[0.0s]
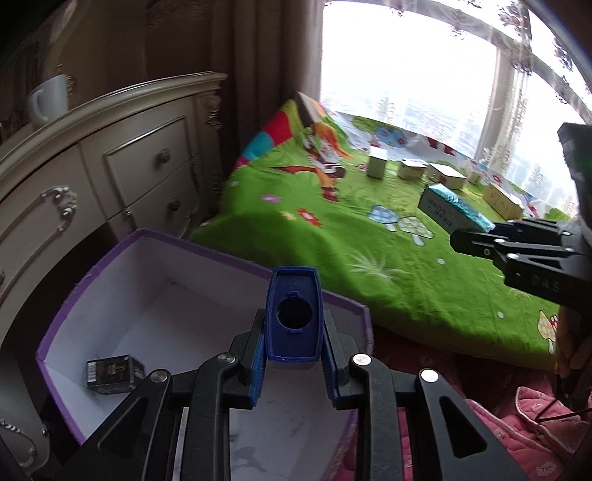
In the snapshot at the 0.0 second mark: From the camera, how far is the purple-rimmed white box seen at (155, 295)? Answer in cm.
31.0cm.

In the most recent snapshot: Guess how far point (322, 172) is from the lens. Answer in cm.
39.3cm.

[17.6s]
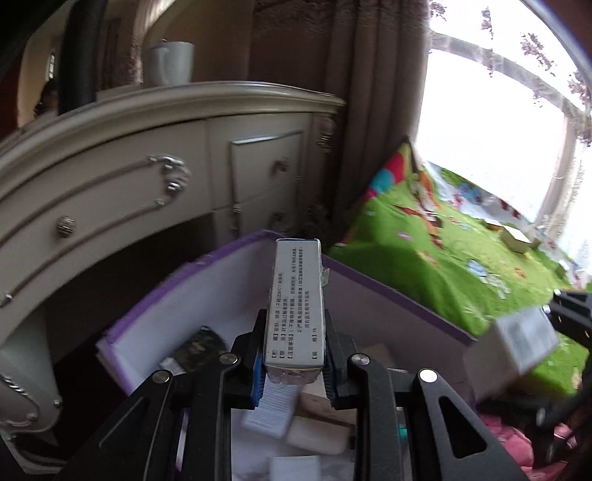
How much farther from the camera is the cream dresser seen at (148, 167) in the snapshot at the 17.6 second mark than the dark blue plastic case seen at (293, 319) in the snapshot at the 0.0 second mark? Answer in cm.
12.9cm.

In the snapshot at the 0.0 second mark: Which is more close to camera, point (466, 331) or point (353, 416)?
Point (353, 416).

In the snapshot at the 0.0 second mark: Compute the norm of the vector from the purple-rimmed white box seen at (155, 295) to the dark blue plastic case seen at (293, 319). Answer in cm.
29.9cm.

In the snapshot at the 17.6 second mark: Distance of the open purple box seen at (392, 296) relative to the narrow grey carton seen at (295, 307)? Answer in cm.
16.8cm.

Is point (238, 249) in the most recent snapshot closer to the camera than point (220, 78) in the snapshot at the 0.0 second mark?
Yes.

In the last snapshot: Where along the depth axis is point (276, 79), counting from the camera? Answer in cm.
58.5cm.

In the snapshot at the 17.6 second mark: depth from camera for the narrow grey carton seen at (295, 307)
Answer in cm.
9.8cm.

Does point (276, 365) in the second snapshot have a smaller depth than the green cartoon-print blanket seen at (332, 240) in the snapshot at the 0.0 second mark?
Yes.

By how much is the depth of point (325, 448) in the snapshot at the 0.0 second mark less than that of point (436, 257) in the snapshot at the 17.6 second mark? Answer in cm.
14.7cm.

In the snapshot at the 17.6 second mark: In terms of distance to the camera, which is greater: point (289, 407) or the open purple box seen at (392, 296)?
The open purple box seen at (392, 296).

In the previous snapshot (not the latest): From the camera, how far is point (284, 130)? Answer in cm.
36.5cm.

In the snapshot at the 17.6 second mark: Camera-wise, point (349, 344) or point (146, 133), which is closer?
Point (349, 344).

